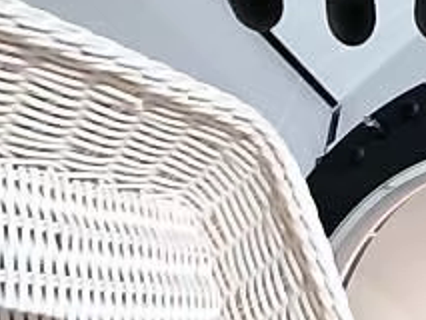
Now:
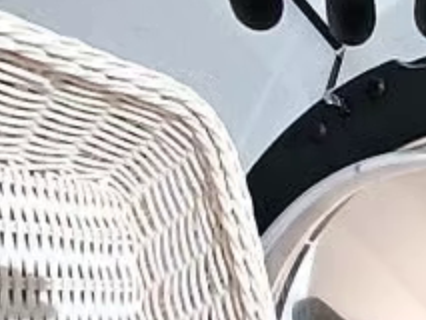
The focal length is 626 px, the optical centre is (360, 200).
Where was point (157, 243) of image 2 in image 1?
[229, 254]
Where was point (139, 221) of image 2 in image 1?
[210, 235]
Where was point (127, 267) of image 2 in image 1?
[203, 276]
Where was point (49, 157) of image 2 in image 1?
[132, 176]
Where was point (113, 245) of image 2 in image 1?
[190, 251]
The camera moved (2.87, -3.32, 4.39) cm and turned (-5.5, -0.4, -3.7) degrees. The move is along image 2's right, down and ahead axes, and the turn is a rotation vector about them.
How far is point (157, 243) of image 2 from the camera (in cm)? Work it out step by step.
In image 1: (229, 254)
Lens distortion: small
With the camera's turn undone = (229, 254) rotated by (5.5, 0.4, 3.7) degrees = (233, 185)
Shift in x = 233 - 157 = 76 px
Pixels from centre = 233 - 360 = -127 px
Depth = (focal length * move right - pixels from centre * move ahead) / shift = (626 * 2.87 - (-127) * 4.39) / 76 = (1796.62 - (-557.53)) / 76 = 2354.15 / 76 = 31.0 cm
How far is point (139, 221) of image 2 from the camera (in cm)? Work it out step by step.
In image 1: (210, 235)
Lens distortion: small
With the camera's turn undone = (210, 235) rotated by (5.5, 0.4, 3.7) degrees = (215, 165)
Shift in x = 215 - 139 = 76 px
Pixels from centre = 215 - 360 = -145 px
Depth = (focal length * move right - pixels from centre * move ahead) / shift = (626 * 2.87 - (-145) * 4.39) / 76 = (1796.62 - (-636.55)) / 76 = 2433.17 / 76 = 32.0 cm
